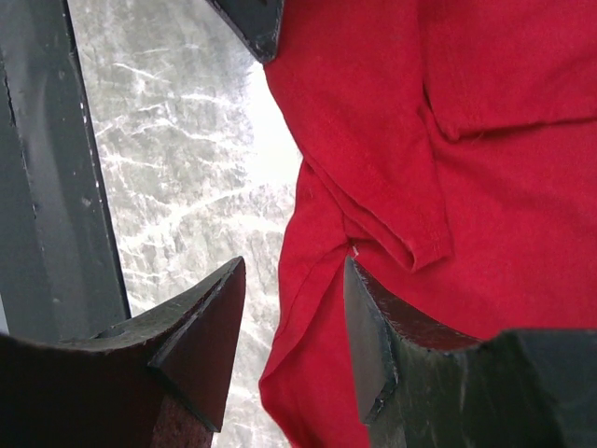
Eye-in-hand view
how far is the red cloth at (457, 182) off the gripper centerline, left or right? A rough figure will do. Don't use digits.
Right: ten centimetres
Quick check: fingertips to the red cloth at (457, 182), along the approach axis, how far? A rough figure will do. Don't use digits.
Eight centimetres
